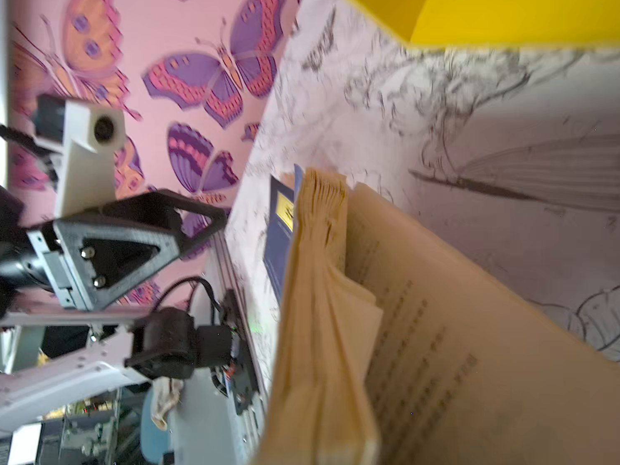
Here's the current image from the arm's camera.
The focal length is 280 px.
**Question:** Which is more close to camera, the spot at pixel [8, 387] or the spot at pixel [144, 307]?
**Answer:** spot at pixel [8, 387]

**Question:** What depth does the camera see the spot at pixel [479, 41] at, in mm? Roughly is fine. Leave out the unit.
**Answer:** 190

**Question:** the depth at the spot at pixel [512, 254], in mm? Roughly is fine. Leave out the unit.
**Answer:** 166

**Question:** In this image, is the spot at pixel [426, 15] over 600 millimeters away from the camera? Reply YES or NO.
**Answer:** NO

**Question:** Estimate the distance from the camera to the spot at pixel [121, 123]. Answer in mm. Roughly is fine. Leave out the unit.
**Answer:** 238

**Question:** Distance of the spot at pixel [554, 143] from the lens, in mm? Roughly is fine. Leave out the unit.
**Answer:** 156

